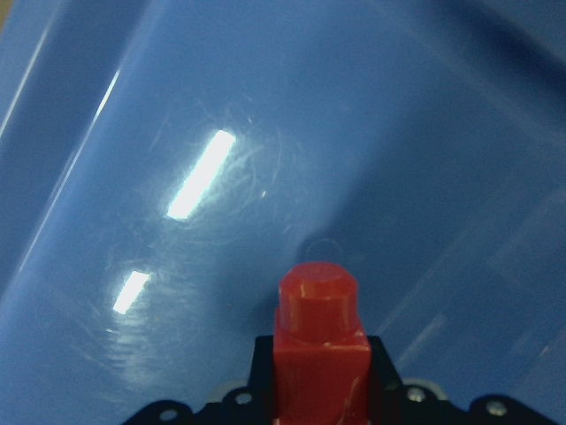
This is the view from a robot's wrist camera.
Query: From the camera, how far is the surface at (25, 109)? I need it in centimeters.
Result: 13.5 centimeters
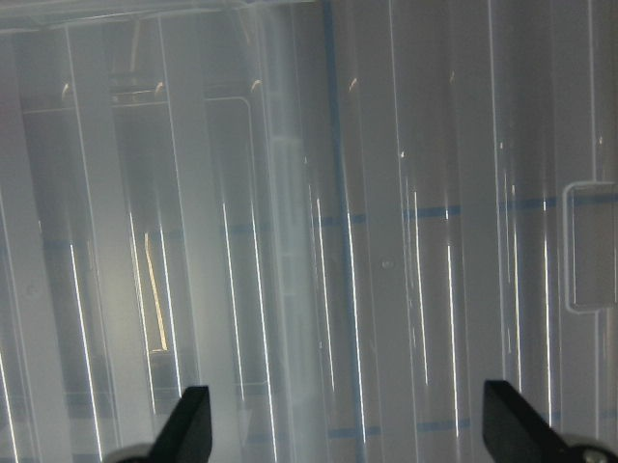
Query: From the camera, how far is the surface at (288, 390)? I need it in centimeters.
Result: 49.1 centimeters
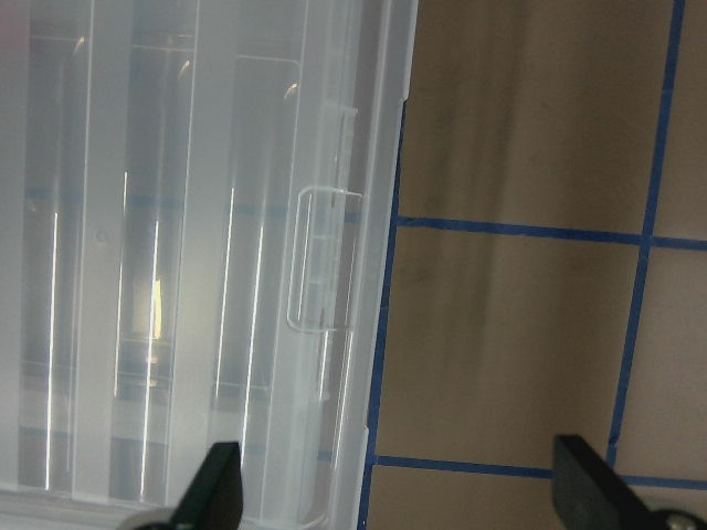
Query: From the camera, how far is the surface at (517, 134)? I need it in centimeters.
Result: 46.2 centimeters
